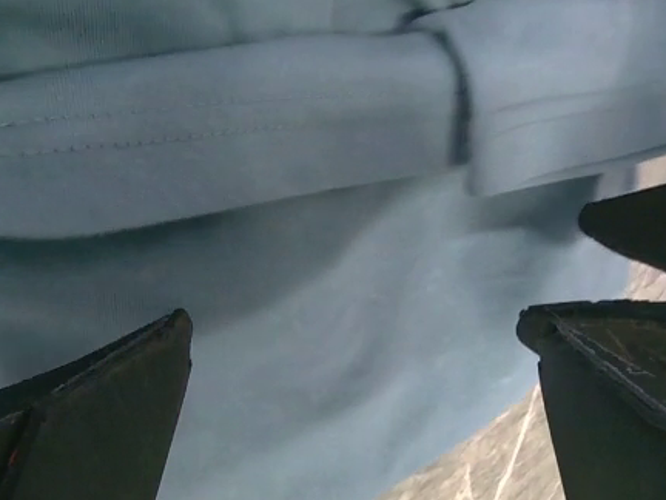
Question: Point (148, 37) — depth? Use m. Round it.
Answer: 0.14 metres

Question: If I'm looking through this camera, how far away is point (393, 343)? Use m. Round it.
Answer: 0.22 metres

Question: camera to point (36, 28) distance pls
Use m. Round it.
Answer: 0.13 metres

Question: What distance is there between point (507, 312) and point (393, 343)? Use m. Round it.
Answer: 0.05 metres

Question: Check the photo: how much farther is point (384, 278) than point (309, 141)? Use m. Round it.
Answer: 0.05 metres

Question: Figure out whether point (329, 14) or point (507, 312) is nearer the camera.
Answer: point (329, 14)

